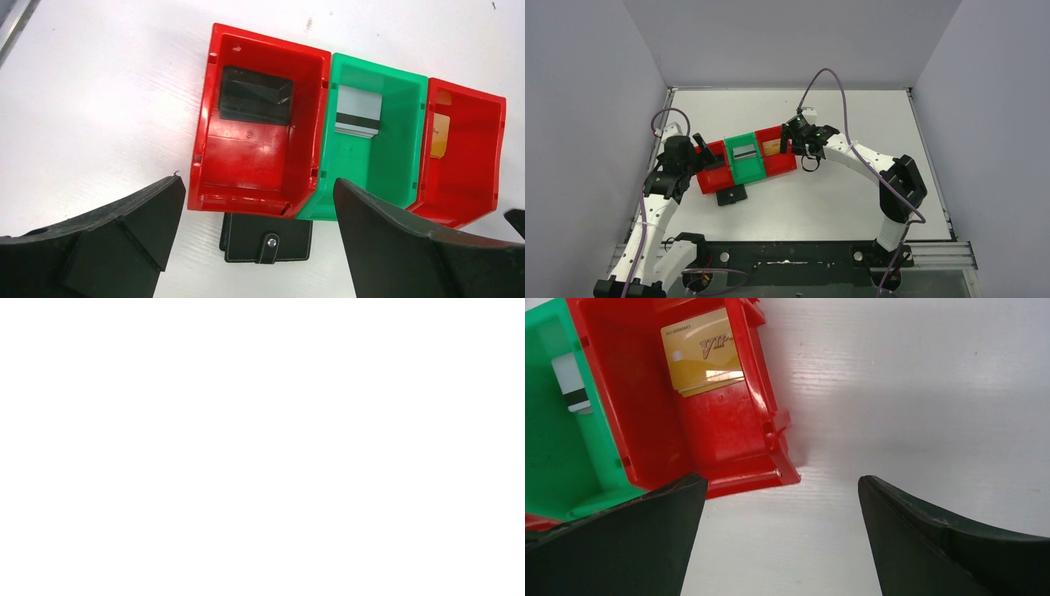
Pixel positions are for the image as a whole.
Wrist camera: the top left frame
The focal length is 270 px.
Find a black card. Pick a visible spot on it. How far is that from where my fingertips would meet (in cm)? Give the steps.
Where the fingertips would meet: pixel (258, 182), depth ≈ 14.9 cm
Black card: pixel (256, 95), depth ≈ 32.0 cm
Forward = object depth - fingertip depth = 32.0 - 14.9 = 17.1 cm
Right of the fingertips ≈ -0.7 cm
Down from the fingertips ≈ -8.4 cm
Straight-line distance = √(forward² + right² + down²) = √(17.1² + (-0.7)² + (-8.4)²) = 19.1 cm
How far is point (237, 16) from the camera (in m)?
0.33
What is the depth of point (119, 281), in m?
0.09
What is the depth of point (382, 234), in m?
0.09
